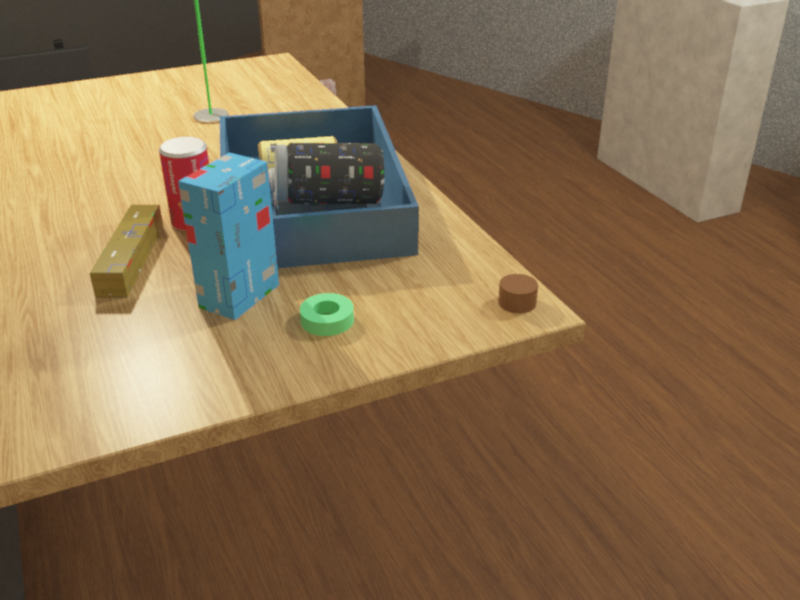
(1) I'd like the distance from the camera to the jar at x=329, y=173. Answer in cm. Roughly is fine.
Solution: 115 centimetres.
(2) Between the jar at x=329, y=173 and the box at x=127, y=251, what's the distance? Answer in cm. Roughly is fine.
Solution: 28 centimetres.
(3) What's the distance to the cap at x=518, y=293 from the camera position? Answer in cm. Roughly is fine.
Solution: 105 centimetres.
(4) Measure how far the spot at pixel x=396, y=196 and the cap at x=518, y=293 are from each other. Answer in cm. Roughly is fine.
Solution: 31 centimetres.
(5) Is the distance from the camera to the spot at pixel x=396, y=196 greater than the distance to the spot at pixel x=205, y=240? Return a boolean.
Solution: True
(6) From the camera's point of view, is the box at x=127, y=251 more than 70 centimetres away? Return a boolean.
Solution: True
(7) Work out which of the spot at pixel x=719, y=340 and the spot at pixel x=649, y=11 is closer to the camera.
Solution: The spot at pixel x=719, y=340.
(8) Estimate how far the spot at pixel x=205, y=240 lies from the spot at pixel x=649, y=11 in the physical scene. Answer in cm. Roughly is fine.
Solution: 240 centimetres.
